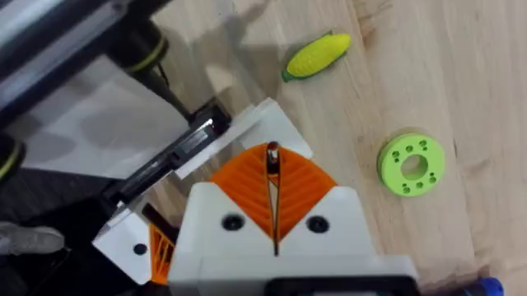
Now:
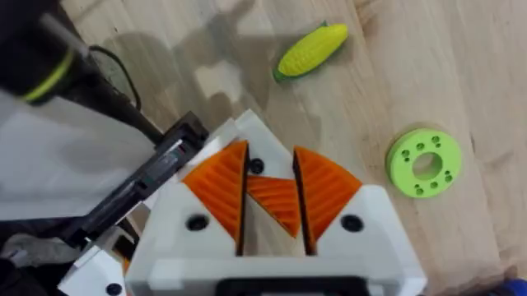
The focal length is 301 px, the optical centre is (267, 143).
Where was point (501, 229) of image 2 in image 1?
[476, 230]
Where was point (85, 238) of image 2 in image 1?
[119, 200]
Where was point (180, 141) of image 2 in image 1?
[210, 120]
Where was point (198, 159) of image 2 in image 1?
[223, 138]
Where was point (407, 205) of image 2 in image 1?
[394, 202]
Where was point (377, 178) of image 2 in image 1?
[368, 176]
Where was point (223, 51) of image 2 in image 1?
[237, 50]
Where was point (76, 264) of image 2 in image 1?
[109, 223]
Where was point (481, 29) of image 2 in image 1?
[467, 47]
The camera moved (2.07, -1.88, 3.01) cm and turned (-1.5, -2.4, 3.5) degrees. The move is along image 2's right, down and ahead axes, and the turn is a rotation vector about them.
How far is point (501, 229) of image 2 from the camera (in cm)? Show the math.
Match in image 1: (476, 230)
Lens distortion: small
Without the rotation = (476, 230) rotated by (1.5, 2.4, -3.5) degrees = (499, 211)
Disparity in y = 211 - 229 = -18 px
Pixels from centre = 211 - 143 = 68 px
Depth = (focal length * move down - pixels from centre * move ahead) / disparity = (301 * (-1.88) - 68 * 3.01) / (-18) = (-565.88 - 204.68) / (-18) = -770.56 / (-18) = 42.8 cm
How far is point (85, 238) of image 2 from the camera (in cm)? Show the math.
Match in image 1: (119, 200)
Lens distortion: small
Without the rotation = (119, 200) rotated by (1.5, 2.4, -3.5) degrees = (138, 199)
Disparity in x = 138 - 85 = 53 px
Pixels from centre = 138 - 267 = -129 px
Depth = (focal length * move right - pixels from centre * move ahead) / disparity = (301 * 2.07 - (-129) * 3.01) / 53 = (623.07 - (-388.29)) / 53 = 1011.36 / 53 = 19.1 cm
